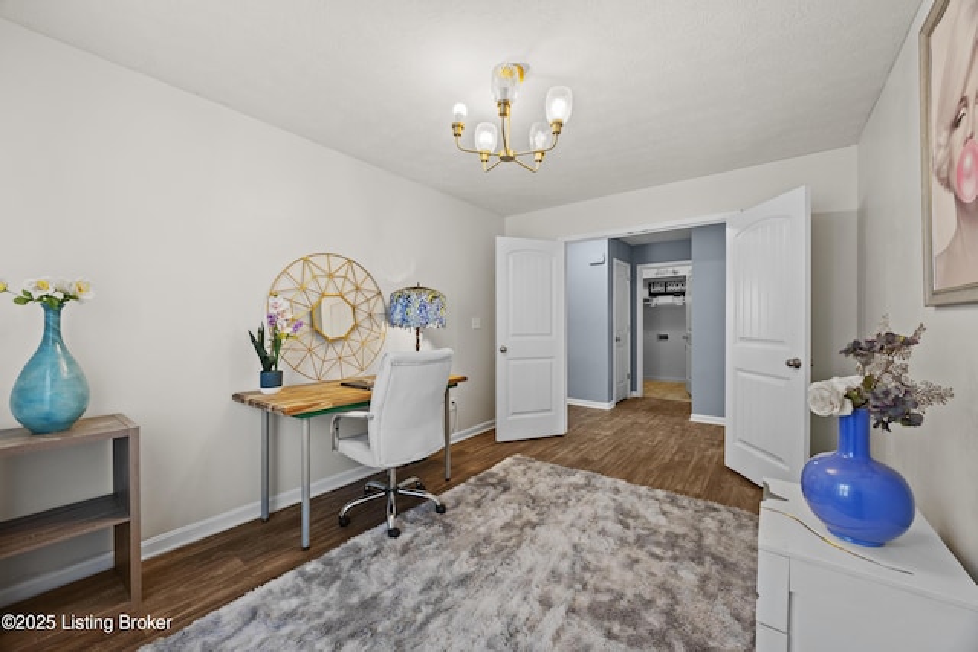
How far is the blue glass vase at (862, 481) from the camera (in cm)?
98.6
